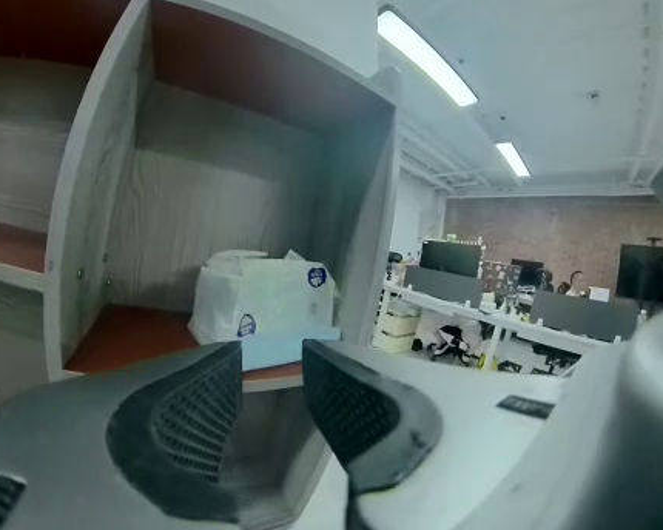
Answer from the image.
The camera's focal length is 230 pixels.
Query: Locate the tissue pack and estimate the distance from the camera (cm).
Result: column 262, row 299, 20 centimetres
Query: So how far away from us is the spot at pixel column 59, row 256 in this picture (cm)? Round it. Use a full sentence.
Result: The spot at pixel column 59, row 256 has a depth from the camera of 8 centimetres.
